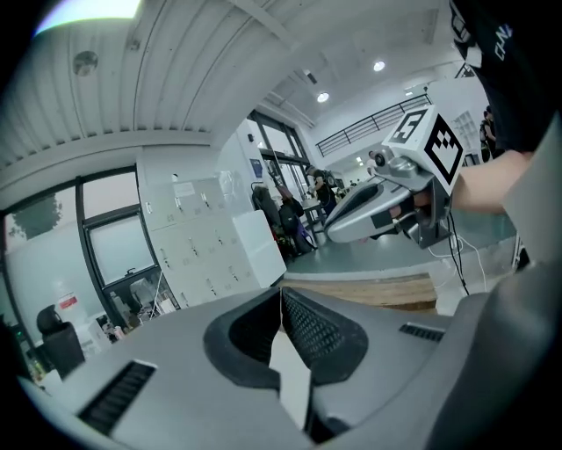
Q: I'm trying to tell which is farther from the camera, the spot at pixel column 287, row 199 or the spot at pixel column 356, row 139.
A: spot at pixel column 356, row 139
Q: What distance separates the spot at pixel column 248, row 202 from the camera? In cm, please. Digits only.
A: 194
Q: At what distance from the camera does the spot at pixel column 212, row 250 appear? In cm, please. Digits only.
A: 135
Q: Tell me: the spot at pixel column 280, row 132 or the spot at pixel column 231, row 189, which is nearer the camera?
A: spot at pixel column 231, row 189
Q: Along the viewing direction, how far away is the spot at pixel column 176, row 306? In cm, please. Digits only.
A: 123
